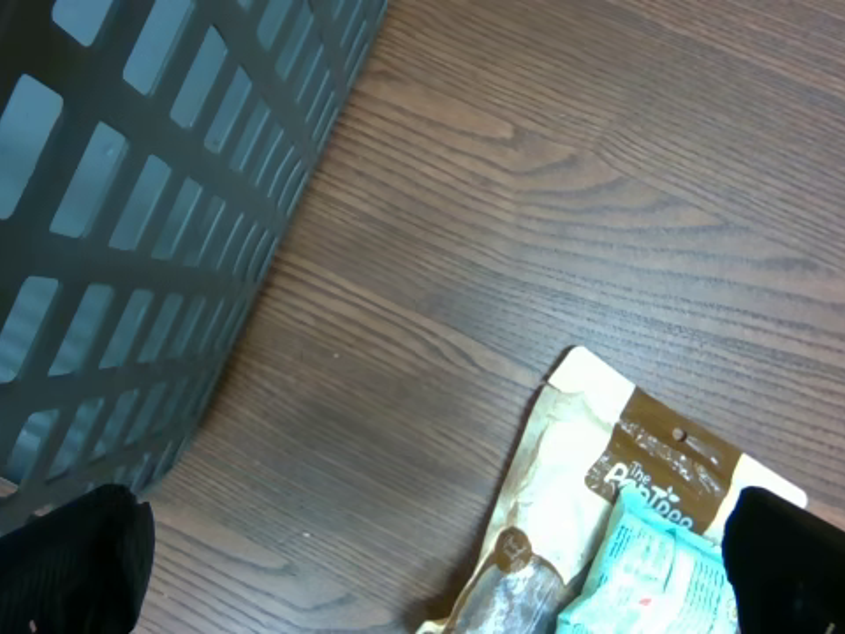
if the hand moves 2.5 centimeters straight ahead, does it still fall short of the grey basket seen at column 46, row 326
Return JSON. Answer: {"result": true}
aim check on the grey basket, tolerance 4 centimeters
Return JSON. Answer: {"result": false}
